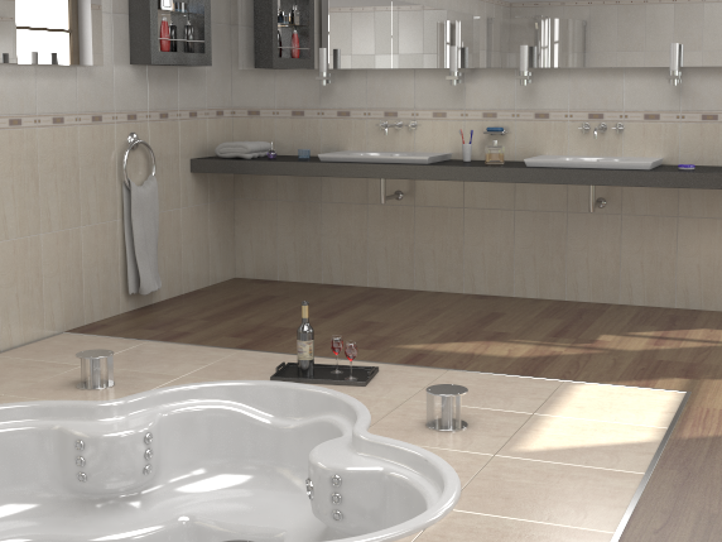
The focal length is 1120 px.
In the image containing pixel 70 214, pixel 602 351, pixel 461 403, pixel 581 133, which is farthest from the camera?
pixel 581 133

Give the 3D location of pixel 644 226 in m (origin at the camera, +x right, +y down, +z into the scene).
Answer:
(1.54, -0.24, 6.04)

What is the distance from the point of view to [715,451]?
3.69m

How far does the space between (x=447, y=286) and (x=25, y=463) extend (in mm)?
2952

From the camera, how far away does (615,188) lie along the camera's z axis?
19.9 feet

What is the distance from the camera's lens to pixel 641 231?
6047mm

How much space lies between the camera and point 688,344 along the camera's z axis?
5206mm

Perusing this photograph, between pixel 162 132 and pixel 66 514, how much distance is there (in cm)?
262

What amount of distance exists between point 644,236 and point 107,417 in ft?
10.3

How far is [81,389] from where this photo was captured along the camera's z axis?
4.54 m

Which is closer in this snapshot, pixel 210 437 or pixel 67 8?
pixel 210 437

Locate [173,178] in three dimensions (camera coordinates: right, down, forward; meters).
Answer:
(-1.06, -0.53, 6.39)

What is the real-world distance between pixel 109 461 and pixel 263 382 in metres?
0.70

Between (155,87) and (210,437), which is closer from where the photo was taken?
(210,437)

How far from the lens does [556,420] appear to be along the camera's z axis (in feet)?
13.3

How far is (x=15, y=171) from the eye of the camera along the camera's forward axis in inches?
204

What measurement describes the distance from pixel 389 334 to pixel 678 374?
57.0 inches

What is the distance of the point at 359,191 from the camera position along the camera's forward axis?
6682 mm

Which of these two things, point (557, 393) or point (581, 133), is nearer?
point (557, 393)

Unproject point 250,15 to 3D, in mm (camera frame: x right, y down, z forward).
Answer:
(-664, -1535, 6701)

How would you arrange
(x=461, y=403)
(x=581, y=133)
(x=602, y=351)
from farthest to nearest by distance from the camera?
(x=581, y=133) > (x=602, y=351) > (x=461, y=403)

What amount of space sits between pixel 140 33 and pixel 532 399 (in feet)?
9.72

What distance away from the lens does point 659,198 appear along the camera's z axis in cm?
598
